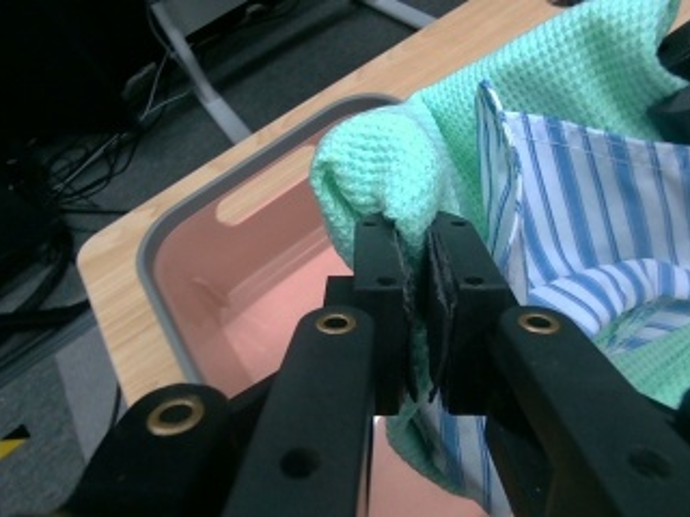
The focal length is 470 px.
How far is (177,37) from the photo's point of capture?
1519 millimetres

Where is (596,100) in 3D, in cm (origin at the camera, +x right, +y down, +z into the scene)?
(7.1, -4.5, 12.7)

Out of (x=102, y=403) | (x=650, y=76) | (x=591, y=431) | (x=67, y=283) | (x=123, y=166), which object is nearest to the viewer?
(x=591, y=431)

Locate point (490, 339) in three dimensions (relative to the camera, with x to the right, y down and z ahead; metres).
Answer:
(0.025, 0.014, 0.078)

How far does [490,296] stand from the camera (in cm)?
7.7

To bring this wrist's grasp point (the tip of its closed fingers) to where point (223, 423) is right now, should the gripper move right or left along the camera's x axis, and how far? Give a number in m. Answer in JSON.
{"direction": "left", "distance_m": 0.033}

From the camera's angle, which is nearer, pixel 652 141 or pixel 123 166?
pixel 652 141

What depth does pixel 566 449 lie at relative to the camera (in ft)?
0.167

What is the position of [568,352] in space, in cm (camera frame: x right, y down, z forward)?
(3.2, 1.3, 6.4)

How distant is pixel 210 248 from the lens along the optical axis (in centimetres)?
32.9

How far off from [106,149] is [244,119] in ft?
1.732

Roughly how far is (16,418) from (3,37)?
100.7cm

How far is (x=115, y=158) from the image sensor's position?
1701mm

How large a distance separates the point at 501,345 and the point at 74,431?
1.261 metres

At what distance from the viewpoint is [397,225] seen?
0.101m

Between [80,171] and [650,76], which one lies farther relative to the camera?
[80,171]

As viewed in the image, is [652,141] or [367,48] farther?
[367,48]

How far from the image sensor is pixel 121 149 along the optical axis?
1.725 metres

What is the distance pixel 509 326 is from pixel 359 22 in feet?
6.363

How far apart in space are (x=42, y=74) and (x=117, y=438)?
67.43 inches

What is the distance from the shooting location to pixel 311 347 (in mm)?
69

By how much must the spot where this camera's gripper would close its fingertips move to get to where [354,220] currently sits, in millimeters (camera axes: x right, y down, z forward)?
(-15, -17, 2)

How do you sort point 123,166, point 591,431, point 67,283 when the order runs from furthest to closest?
1. point 123,166
2. point 67,283
3. point 591,431

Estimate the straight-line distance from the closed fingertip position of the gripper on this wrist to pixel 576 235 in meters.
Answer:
0.053

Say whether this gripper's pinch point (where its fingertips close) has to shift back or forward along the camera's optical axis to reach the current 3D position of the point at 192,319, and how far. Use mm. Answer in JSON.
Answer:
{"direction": "forward", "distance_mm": 180}

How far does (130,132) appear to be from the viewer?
1.611 metres

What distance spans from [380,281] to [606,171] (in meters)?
0.090
